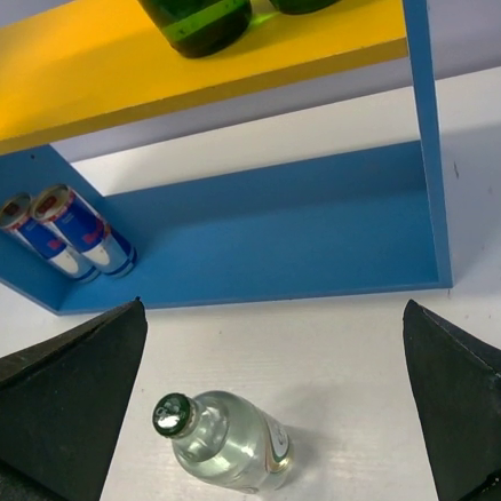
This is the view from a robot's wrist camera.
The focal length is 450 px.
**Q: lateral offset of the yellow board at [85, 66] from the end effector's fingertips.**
The left-right offset of the yellow board with respect to the end effector is 15.4cm left.

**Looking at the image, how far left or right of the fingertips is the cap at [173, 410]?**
For the fingers to line up with the cap at [173, 410], the hand should shift 6.8cm left.

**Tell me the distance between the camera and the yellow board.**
In camera coordinates, the yellow board has a depth of 34.5cm.

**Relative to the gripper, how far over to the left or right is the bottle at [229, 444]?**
The off-center distance of the bottle at [229, 444] from the gripper centerline is 3.5cm left.

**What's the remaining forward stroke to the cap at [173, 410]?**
Looking down the gripper's axis, the fingertips are behind the cap at [173, 410] by 2.7cm.

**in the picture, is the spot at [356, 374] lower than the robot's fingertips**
Yes.

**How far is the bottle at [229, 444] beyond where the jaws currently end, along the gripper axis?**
To be level with the bottle at [229, 444], the gripper must still advance 1.7cm.

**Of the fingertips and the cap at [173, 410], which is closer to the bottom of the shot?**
The cap at [173, 410] is closer to the bottom edge than the fingertips.

